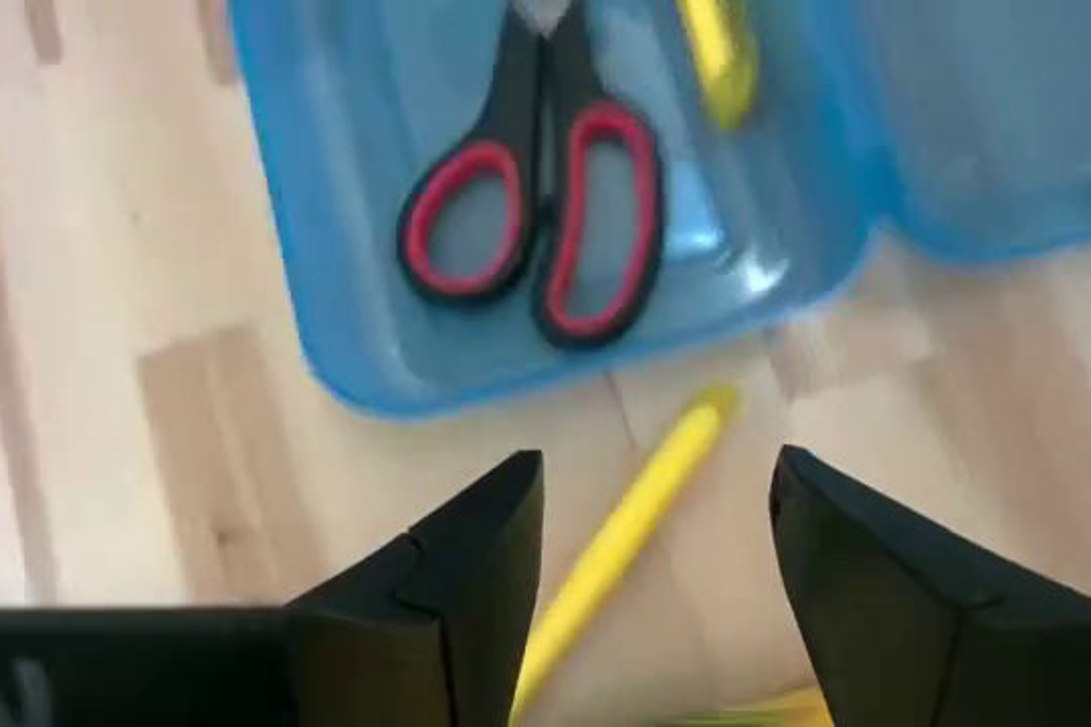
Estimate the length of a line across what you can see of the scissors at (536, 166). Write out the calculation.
Physical size ≈ 6.5 cm
Edges: (468, 131), (662, 233)
Size in the image = √((662 - 468)² + (233 - 131)²) = 219 px
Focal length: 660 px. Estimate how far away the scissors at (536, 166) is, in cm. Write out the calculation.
Depth = focal length · physical size / size in the image = 660 · 6.5 / 219 = 19.6 cm
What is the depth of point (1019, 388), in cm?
18.4
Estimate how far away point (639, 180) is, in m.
0.189
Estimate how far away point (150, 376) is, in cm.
19.5
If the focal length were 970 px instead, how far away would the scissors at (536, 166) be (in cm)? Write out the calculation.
Depth = focal length · physical size / size in the image = 970 · 6.5 / 219 = 28.8 cm
